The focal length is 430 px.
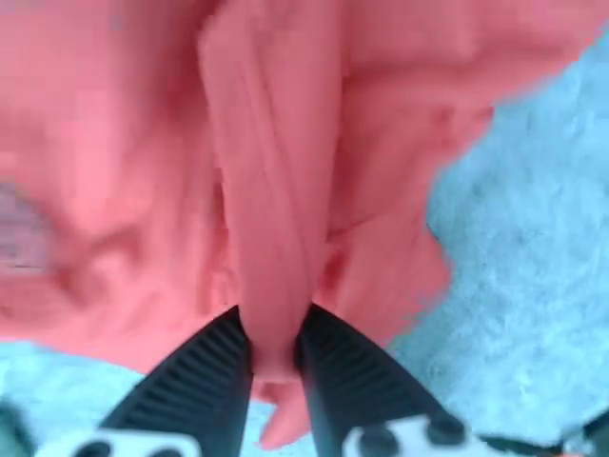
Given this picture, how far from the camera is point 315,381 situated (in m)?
0.096

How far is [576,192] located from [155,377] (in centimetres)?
15.8

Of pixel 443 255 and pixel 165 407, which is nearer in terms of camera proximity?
pixel 165 407

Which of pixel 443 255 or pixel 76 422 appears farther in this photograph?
pixel 76 422

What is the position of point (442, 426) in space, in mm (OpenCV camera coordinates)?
(25, 35, 77)

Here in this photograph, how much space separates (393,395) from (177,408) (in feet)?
0.142

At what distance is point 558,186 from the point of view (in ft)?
0.528

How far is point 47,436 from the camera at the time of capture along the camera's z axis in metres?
0.212

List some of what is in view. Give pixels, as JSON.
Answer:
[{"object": "red shirt", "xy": [276, 220]}]

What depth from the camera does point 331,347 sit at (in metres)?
0.105

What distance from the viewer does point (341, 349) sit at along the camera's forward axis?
0.342 ft

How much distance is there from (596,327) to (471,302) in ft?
0.185

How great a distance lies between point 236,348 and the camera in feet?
0.346

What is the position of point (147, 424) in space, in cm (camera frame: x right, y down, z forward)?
(-2.9, 3.6, 8.1)

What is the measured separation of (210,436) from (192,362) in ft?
0.073

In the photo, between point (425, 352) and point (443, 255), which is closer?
point (443, 255)

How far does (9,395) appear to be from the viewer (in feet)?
0.665

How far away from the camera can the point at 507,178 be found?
0.524ft
